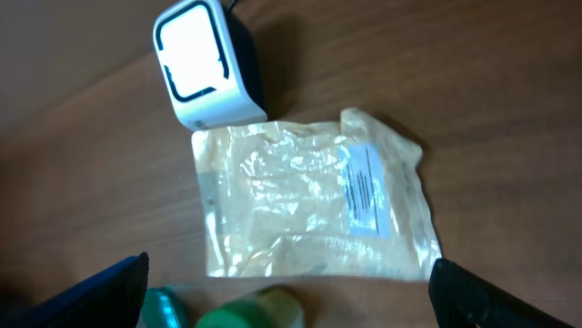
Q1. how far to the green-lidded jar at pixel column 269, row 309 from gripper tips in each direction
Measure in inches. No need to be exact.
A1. Left: 1 in, down: 5 in and forward: 4 in.

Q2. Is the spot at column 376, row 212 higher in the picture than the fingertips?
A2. Yes.

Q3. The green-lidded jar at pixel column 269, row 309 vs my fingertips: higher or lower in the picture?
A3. Lower.

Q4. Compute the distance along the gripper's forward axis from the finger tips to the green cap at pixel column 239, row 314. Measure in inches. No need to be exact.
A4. 3 in.

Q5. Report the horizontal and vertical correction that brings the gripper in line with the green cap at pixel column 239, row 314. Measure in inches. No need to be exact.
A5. Left: 1 in and down: 5 in.

